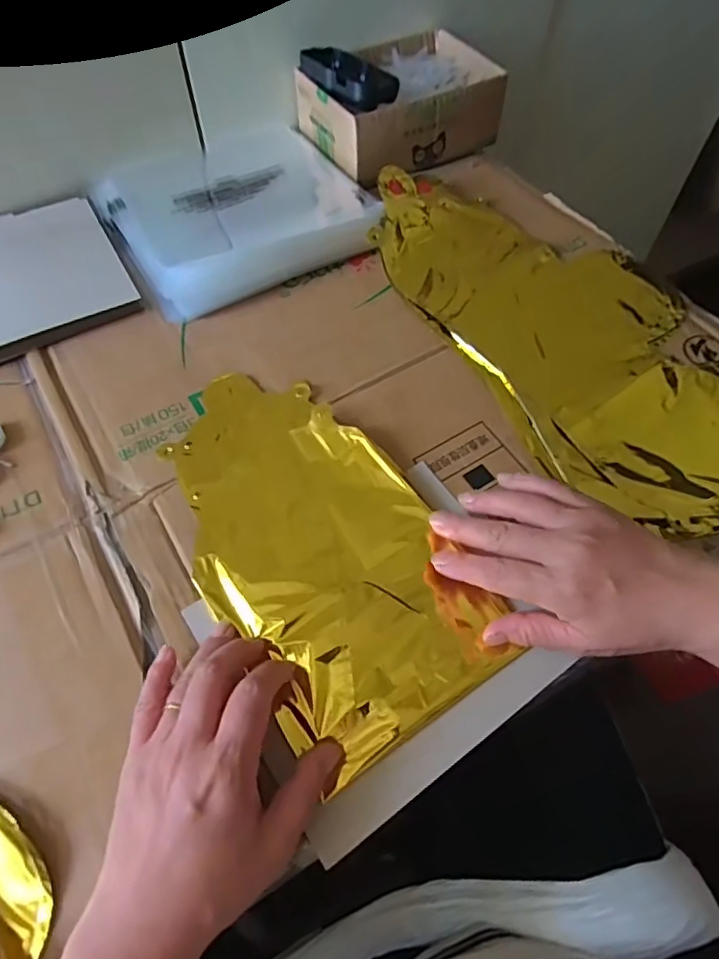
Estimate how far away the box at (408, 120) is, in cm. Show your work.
Endpoints: (302, 133), (507, 74)
True size: about 23.1 cm
Apparent size = sqrt((507 - 302)^2 + (133 - 74)^2) = 213 px
Focal length: about 570 px
Depth = focal length * true size / apparent size = 570 * 23.1 / 213 = 61.8 cm
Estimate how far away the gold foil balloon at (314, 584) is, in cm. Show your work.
Endpoints: (212, 381), (418, 729)
True size: about 27.2 cm
Apparent size = sqrt((418 - 212)^2 + (729 - 381)^2) = 404 px
Depth = focal length * true size / apparent size = 570 * 27.2 / 404 = 38.4 cm
